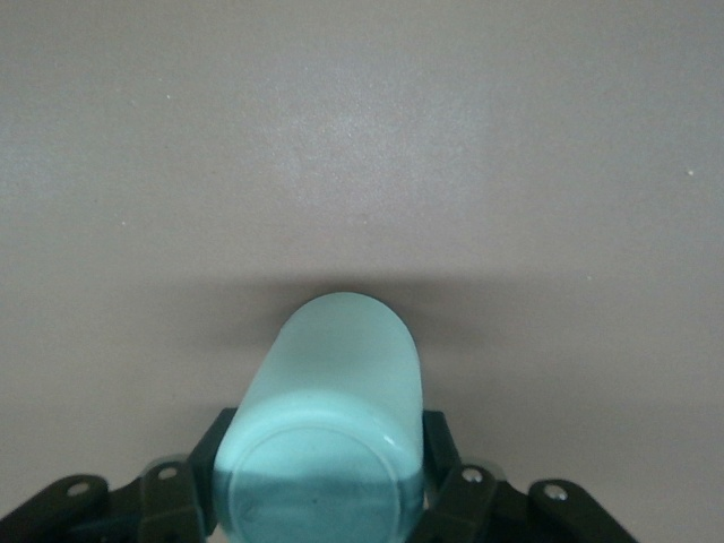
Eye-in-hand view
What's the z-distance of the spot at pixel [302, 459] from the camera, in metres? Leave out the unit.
0.110

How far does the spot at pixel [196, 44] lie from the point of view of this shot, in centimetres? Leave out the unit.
17.8

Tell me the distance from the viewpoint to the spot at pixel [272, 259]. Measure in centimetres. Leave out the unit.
18.7

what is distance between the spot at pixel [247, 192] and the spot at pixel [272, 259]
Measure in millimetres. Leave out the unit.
30

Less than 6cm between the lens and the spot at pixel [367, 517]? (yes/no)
No

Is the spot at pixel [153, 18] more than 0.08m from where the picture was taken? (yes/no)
Yes

